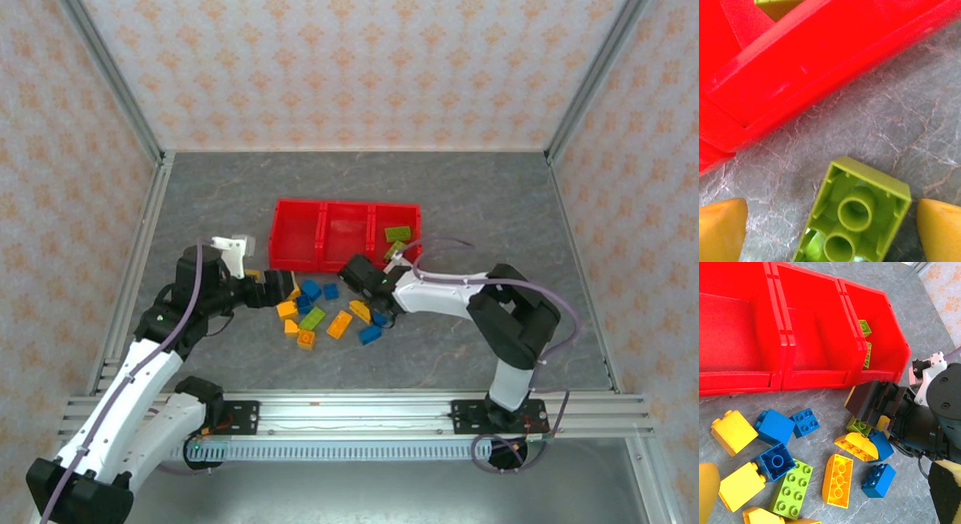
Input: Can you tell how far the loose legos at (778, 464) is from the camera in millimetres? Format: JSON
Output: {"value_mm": 241}
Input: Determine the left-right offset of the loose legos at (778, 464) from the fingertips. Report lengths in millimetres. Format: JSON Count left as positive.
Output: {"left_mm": 49}
